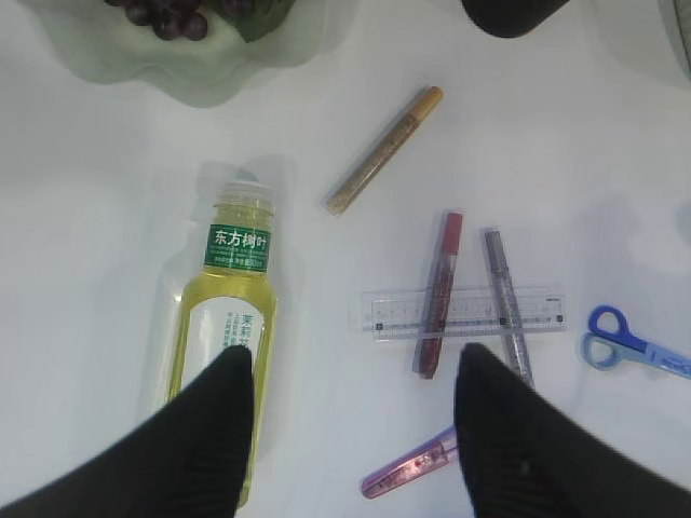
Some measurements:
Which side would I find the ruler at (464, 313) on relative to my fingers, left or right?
right

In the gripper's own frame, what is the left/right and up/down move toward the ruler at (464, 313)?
Right: 89 mm / down: 129 mm

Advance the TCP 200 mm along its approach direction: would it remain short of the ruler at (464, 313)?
Yes

